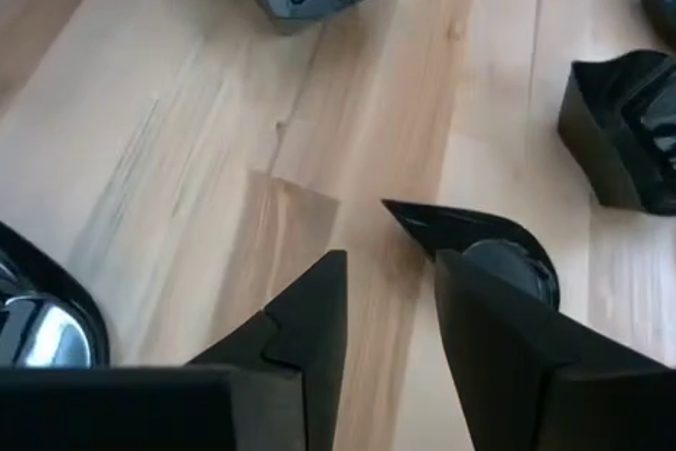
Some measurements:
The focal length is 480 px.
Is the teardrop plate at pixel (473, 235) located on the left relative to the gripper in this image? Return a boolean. false
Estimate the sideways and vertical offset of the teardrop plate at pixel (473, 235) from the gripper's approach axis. right by 4.0 centimetres; down by 2.8 centimetres
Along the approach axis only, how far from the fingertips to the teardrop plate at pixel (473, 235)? 8.2 centimetres
